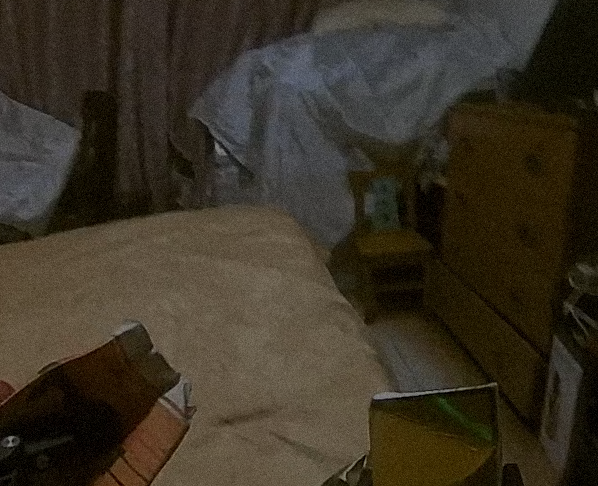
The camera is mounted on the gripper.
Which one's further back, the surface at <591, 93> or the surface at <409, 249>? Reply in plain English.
Of the surface at <591, 93> and the surface at <409, 249>, the one with the larger depth is the surface at <409, 249>.
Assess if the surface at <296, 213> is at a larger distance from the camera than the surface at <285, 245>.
Yes
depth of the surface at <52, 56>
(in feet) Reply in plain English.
The z-distance from the camera to the surface at <52, 56> is 8.2 ft.
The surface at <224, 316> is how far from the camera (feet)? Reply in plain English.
The surface at <224, 316> lies at roughly 2.8 ft from the camera.
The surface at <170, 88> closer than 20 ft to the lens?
Yes
